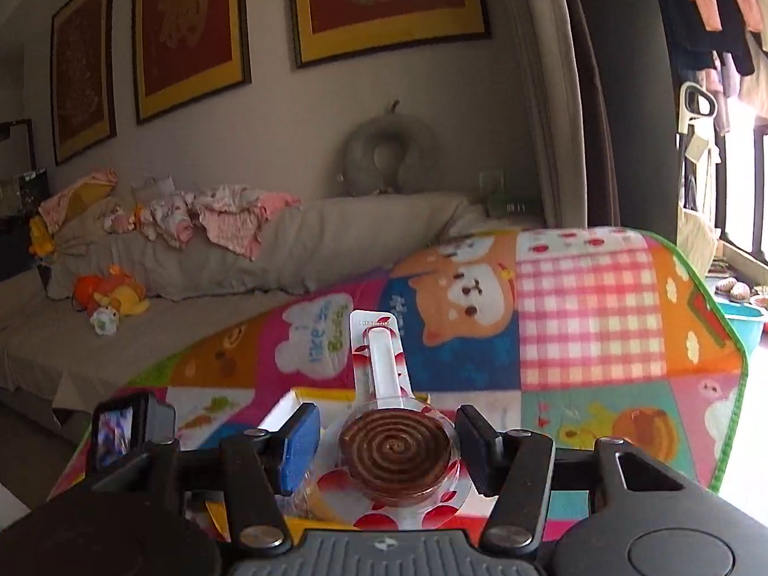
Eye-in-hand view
I need the width of the chocolate swirl lollipop @ (397, 453). (in centimetres) Roughly is fine. Use a full sentence. Answer: The chocolate swirl lollipop @ (397, 453) is roughly 3 cm across.
Okay, the chocolate swirl lollipop @ (397, 453) versus the blue tub @ (747, 321): which one's closer to the camera? Use a full sentence. Answer: Of the chocolate swirl lollipop @ (397, 453) and the blue tub @ (747, 321), the camera is closer to the chocolate swirl lollipop.
Let me know the depth of the blanket @ (572, 336). (in centimetres) Roughly is fine. Use a full sentence. Answer: The range from the camera to the blanket @ (572, 336) is 51 cm.
